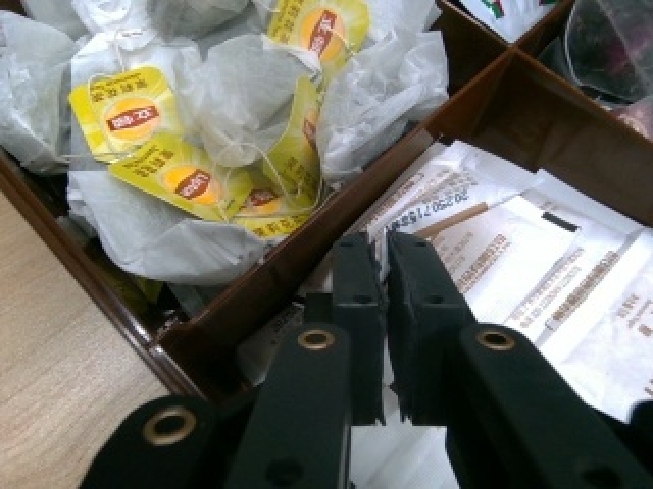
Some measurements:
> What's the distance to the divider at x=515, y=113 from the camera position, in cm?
14.4 centimeters
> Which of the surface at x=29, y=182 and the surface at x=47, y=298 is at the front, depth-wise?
The surface at x=29, y=182
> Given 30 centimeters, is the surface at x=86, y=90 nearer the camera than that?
Yep
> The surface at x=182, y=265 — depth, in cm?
9.8 centimeters
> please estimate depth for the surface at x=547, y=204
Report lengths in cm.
13.8 centimeters
